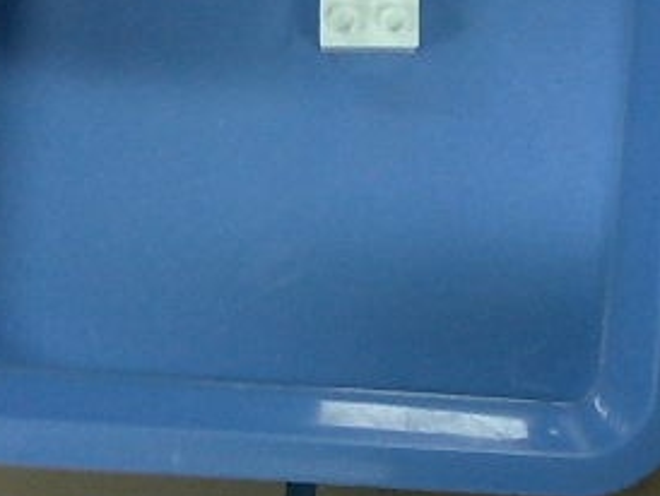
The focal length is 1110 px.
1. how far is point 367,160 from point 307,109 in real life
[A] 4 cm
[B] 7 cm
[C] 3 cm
C
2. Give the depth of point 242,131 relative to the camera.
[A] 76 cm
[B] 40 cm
B
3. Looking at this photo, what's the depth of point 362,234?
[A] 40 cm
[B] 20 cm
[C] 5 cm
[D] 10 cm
A
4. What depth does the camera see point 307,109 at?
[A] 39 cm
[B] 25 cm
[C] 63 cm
A
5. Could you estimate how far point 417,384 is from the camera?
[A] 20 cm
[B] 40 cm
B
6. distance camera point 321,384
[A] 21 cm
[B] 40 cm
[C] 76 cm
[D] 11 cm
B
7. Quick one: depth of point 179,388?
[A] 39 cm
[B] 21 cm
A
